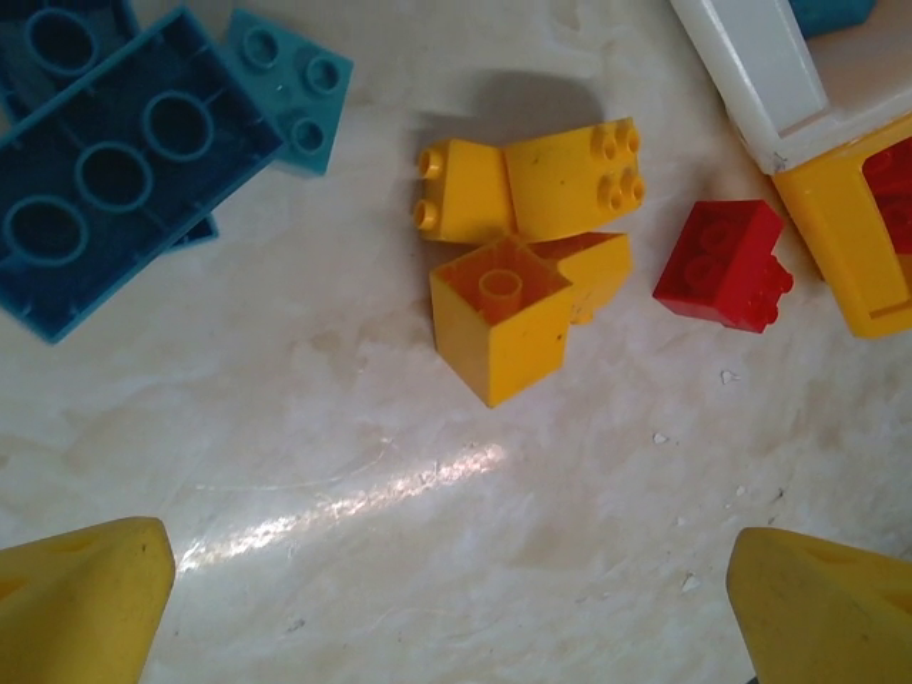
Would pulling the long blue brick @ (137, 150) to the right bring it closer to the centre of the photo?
yes
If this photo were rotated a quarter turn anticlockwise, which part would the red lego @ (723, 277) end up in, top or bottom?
top
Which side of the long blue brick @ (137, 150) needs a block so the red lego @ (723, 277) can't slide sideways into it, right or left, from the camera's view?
right
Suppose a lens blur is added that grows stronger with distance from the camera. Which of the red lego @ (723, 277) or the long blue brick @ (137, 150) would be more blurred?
the red lego
